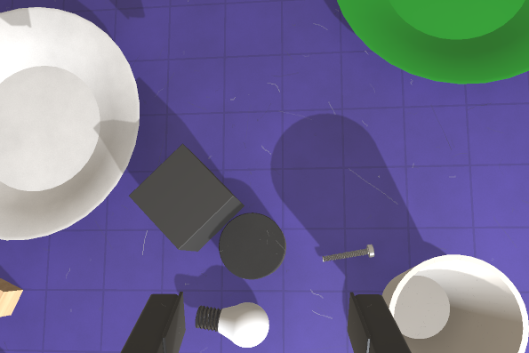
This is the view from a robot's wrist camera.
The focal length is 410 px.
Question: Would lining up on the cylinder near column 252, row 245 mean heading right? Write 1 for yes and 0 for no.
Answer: 0

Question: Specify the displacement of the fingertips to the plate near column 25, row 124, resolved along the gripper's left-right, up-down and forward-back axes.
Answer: That's 20.0 cm to the left, 4.5 cm up and 21.1 cm forward.

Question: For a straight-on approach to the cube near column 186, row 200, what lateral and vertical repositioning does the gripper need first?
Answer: Jog 5.4 cm to the left and 0.5 cm up.

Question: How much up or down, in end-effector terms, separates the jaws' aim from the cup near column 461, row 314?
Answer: Should be 7.0 cm down.

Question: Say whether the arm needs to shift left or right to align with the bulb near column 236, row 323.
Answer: Going by the photo, left.

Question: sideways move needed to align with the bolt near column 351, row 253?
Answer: Should be 6.3 cm to the right.

